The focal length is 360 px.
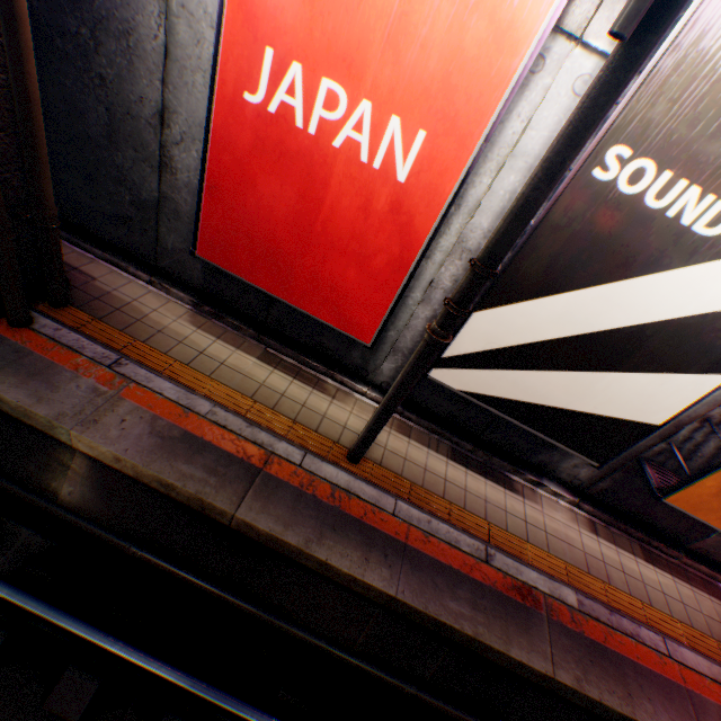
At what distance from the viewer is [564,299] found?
12.5 feet

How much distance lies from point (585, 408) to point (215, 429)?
4626mm

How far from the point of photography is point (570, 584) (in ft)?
16.3

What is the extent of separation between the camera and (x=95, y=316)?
511 centimetres

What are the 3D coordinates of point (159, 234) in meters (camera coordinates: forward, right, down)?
(5.54, -3.09, -1.93)

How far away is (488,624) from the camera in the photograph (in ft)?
13.7

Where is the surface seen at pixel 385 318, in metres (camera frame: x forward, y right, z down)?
(4.51, 0.32, -0.53)

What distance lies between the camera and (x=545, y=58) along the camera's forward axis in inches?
131

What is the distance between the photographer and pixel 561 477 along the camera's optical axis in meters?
6.04

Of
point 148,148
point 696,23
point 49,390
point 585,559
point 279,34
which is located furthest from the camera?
point 585,559

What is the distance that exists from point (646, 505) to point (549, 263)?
16.0 ft

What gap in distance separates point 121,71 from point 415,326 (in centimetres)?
485

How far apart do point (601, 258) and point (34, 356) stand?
640 centimetres

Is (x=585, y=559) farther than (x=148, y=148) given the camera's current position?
Yes

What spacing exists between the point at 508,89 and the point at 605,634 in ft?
20.8

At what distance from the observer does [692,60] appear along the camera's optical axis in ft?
8.66

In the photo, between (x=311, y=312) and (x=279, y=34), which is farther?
(x=311, y=312)

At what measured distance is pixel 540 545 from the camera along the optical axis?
5.26 meters

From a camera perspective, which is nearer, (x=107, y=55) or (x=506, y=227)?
(x=506, y=227)

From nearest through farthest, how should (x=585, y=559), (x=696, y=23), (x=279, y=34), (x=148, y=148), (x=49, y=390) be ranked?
(x=696, y=23)
(x=279, y=34)
(x=49, y=390)
(x=148, y=148)
(x=585, y=559)

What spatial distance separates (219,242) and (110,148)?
2230 millimetres

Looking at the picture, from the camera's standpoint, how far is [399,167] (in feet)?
11.6

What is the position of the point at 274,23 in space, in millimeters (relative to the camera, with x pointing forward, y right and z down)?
(3186, -762, -2981)
